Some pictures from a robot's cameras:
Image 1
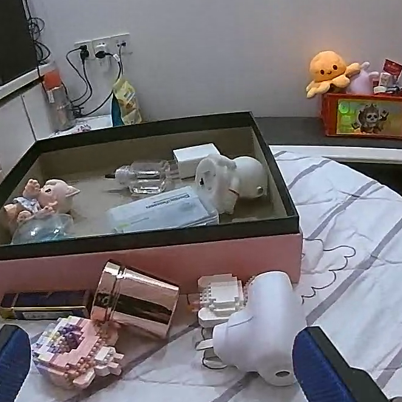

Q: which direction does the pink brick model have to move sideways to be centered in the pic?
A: Right.
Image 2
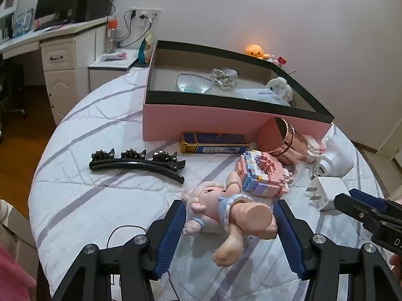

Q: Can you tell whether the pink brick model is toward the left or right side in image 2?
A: Right.
